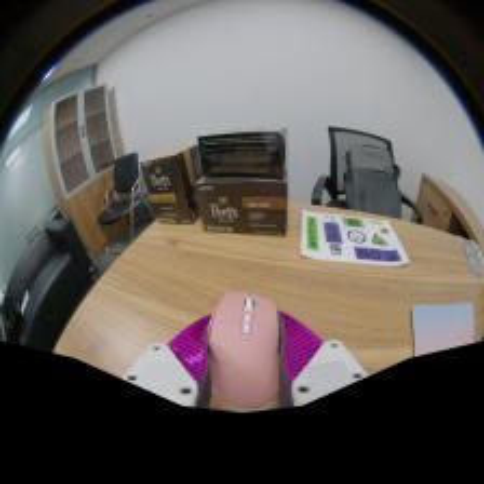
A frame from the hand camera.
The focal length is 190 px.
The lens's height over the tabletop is 0.196 meters.
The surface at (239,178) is 0.102 meters above the tabletop.
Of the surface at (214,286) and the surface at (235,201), the surface at (214,286) is lower.
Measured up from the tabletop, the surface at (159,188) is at 0.089 meters.
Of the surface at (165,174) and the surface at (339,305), the surface at (339,305) is lower.
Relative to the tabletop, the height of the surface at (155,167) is 0.133 meters.
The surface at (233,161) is 0.129 meters above the tabletop.
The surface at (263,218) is 0.036 meters above the tabletop.
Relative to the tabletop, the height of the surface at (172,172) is 0.116 meters.
